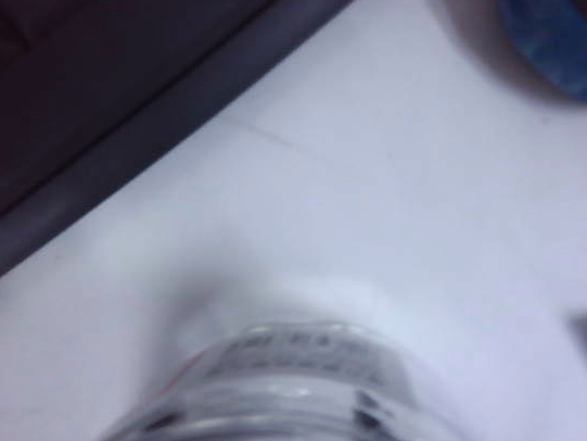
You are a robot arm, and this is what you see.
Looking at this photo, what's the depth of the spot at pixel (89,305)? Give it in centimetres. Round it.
13 cm

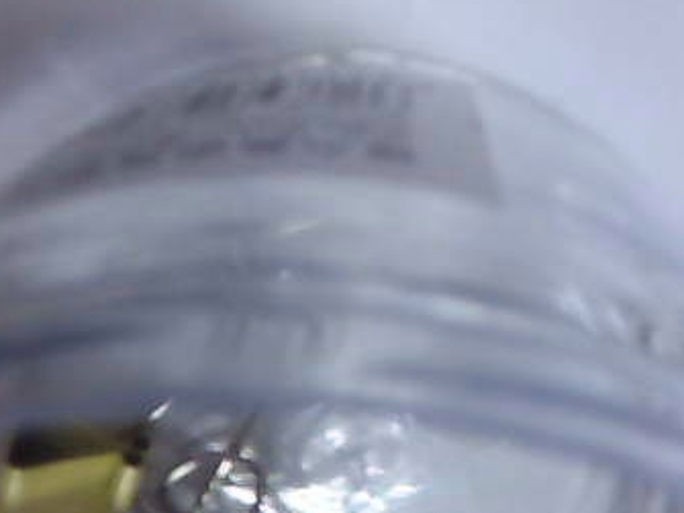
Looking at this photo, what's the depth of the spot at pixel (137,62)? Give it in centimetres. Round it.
10 cm

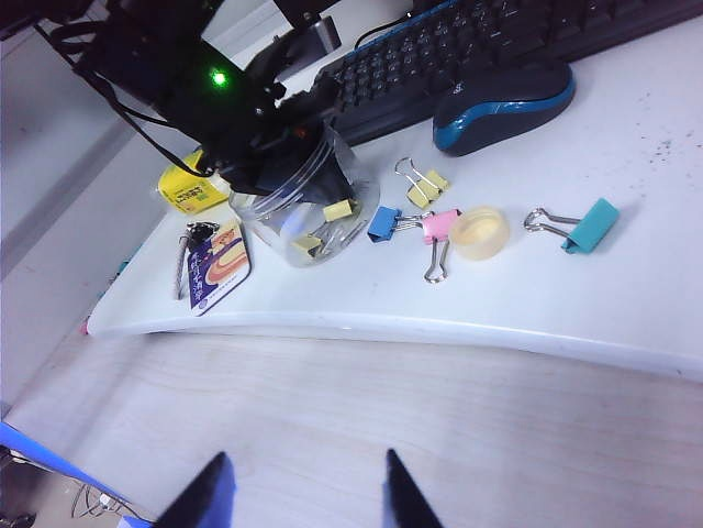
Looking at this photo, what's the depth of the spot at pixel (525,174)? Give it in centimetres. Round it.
30 cm

